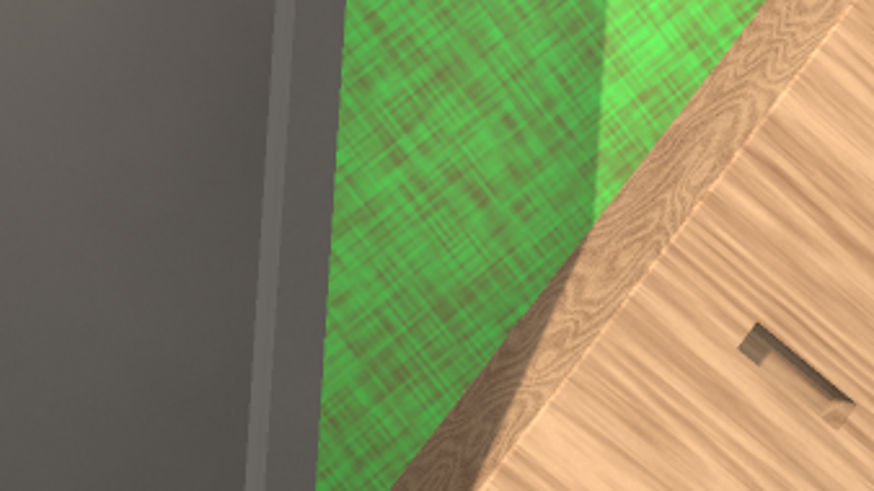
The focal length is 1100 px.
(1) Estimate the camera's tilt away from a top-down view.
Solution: 11 degrees
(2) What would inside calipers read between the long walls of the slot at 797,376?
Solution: 5 mm
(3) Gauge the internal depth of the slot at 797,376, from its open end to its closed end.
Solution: 7 mm
